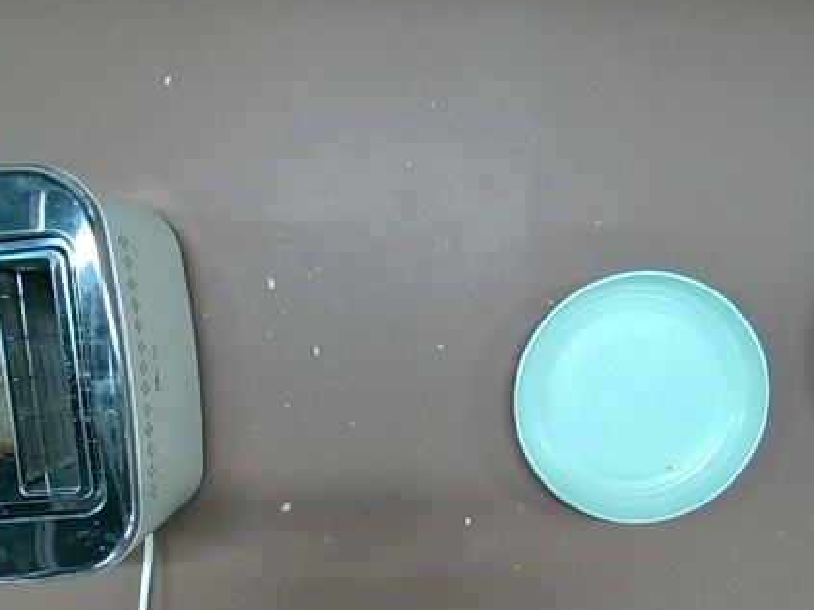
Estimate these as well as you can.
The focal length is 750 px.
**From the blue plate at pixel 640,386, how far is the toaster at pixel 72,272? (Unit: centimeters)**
42.8 centimeters

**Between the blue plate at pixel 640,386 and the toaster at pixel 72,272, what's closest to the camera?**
the toaster

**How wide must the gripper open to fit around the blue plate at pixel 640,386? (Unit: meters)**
0.198 meters

